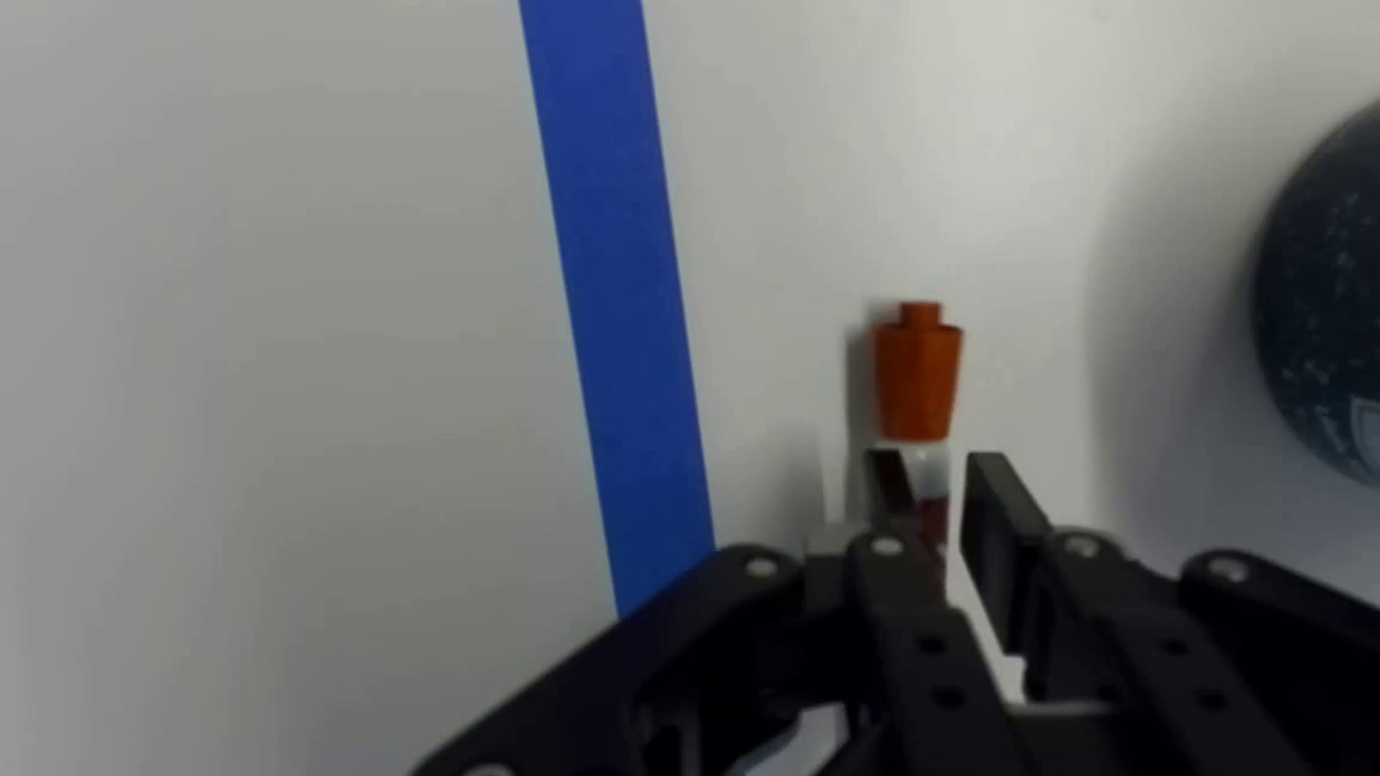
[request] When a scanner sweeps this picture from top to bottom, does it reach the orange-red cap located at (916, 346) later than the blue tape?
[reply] No.
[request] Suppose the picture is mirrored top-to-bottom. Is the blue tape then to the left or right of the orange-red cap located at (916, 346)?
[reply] Left.
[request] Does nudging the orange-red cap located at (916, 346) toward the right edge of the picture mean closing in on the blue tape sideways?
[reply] No.
